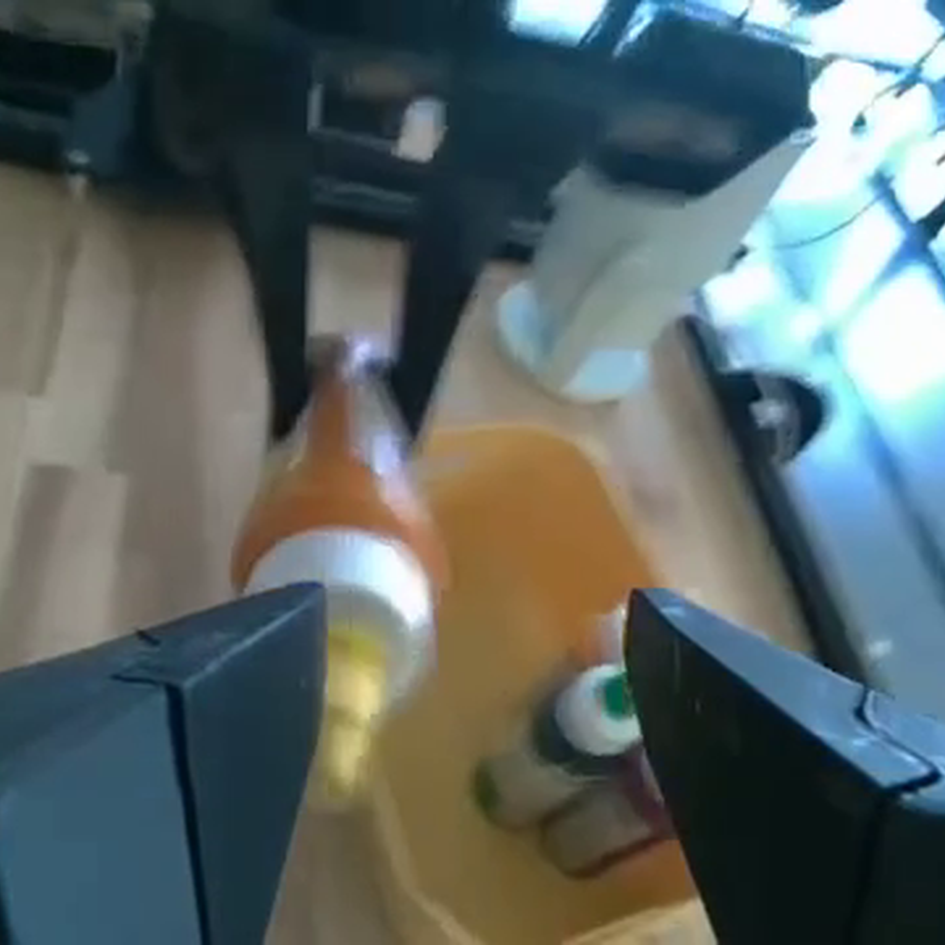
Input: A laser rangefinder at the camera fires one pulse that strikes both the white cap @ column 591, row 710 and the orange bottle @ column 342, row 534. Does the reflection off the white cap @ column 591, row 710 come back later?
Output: yes
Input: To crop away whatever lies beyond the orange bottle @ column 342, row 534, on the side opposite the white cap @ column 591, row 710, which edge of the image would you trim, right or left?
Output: left
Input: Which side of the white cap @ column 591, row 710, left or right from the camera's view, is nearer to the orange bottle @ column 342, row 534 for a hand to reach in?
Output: left
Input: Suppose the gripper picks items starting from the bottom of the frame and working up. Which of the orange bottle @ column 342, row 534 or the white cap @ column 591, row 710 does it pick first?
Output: the white cap
